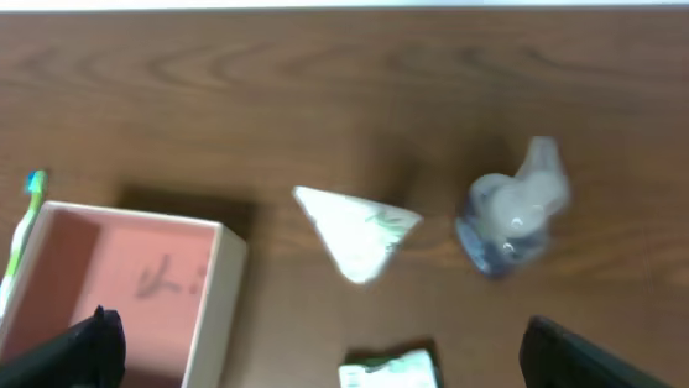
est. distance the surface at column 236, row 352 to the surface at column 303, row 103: 30.4 centimetres.
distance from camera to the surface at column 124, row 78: 54.1 centimetres.
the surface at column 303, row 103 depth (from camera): 50.9 centimetres.
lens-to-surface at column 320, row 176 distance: 47.4 centimetres.
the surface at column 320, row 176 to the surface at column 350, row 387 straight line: 22.9 centimetres.
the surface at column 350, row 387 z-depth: 36.8 centimetres.
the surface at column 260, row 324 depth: 42.0 centimetres.
